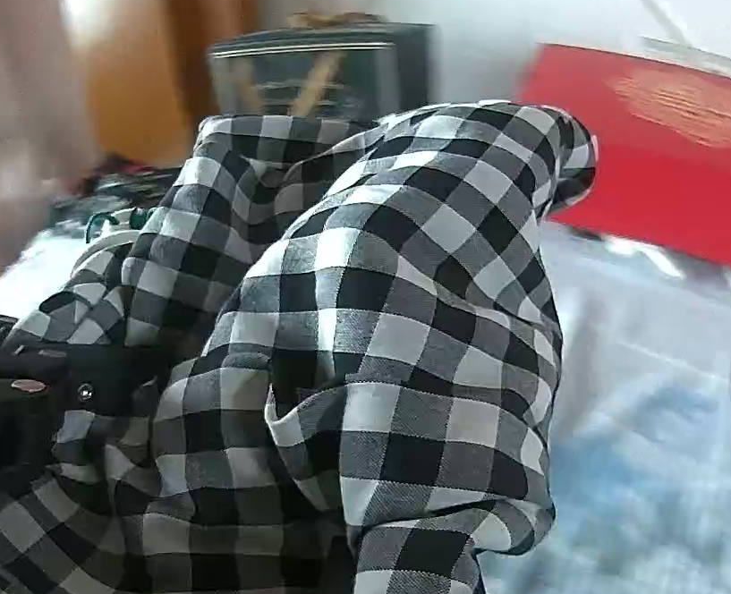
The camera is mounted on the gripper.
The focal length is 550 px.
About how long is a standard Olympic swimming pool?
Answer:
A standard Olympic swimming pool is 50 metres long.
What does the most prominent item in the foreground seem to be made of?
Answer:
It seems to be made of woven fabric.
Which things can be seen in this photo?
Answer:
In view are a black, white and grey checked garment, black gripper parts, a red panel with gold markings, a dark boxy object and a pale surface with blue patches.
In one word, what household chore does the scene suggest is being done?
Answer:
Laundry
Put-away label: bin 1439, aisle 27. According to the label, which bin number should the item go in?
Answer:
Bin 1439
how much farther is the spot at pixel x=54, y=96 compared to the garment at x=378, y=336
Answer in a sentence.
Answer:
Along the depth axis, the spot at pixel x=54, y=96 lies beyond the garment at x=378, y=336 by 121.9 cm.
